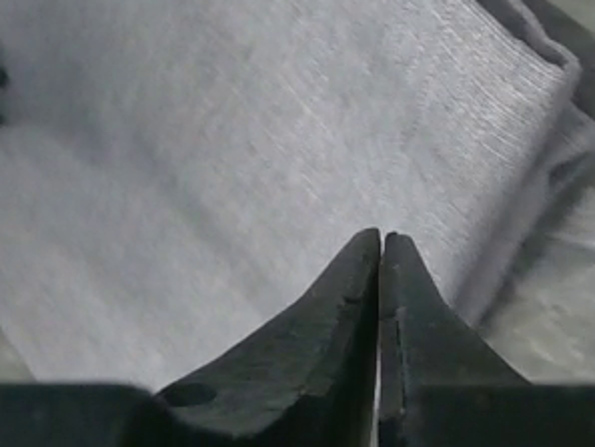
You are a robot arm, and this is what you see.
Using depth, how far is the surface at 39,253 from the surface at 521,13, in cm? 24.9 cm
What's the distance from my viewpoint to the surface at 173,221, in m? 0.281 m
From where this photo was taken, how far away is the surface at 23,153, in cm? 34.5 cm
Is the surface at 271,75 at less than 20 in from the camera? Yes
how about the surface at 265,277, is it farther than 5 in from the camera Yes
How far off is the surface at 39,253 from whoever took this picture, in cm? 35.3 cm
